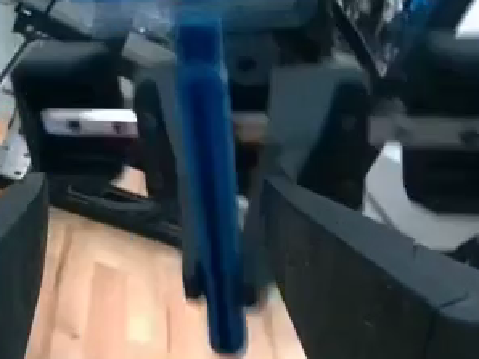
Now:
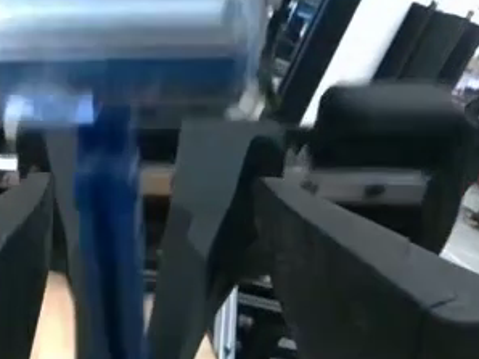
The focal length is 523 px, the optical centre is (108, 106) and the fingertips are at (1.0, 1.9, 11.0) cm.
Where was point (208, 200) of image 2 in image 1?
[296, 137]
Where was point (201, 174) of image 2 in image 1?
[290, 117]
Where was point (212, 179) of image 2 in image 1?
[300, 120]
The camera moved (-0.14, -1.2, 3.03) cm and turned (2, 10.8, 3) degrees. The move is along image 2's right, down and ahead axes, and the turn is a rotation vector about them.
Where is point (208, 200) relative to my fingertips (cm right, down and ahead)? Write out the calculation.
Match in image 1: (296, 137)
Lens distortion: small
Without the rotation = (296, 137) rotated by (-2, -10.8, -3) degrees = (193, 147)
Parallax in y = 147 - 200 = -53 px
Pixels from centre = 147 - 106 = 41 px
Depth = (focal length * move down - pixels from centre * move ahead) / parallax = (523 * (-1.2) - 41 * 3.03) / (-53) = (-627.6 - 124.23) / (-53) = -751.83 / (-53) = 14.2 cm
Right of the camera = (x - centre x) * depth / focal length = (208 - 108) * 14.2 / 523 = 2.7 cm
Down from the camera = (y - centre y) * depth / focal length = (200 - 106) * 14.2 / 523 = 2.6 cm
Offset = (right, down, depth) - fingertips = (2.7, 2.6, 14.2) - (1.0, 1.9, 11.0) = (1.7, 0.7, 3.2) cm
Would the fingertips close on that exact spot? no
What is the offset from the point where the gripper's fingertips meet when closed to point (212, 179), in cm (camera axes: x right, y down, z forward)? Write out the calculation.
Match in image 1: (300, 120)
Lens distortion: small
Without the rotation = (300, 120) rotated by (-2, -10.8, -3) degrees = (195, 130)
Parallax in y = 130 - 179 = -49 px
Pixels from centre = 130 - 106 = 24 px
Depth = (focal length * move down - pixels from centre * move ahead) / parallax = (523 * (-1.2) - 24 * 3.03) / (-49) = (-627.6 - 72.72) / (-49) = -700.32 / (-49) = 14.3 cm
Right of the camera = (x - centre x) * depth / focal length = (212 - 108) * 14.3 / 523 = 2.8 cm
Down from the camera = (y - centre y) * depth / focal length = (179 - 106) * 14.3 / 523 = 2.0 cm
Offset = (right, down, depth) - fingertips = (2.8, 2.0, 14.3) - (1.0, 1.9, 11.0) = (1.8, 0.1, 3.3) cm
Would the fingertips close on that exact spot? no
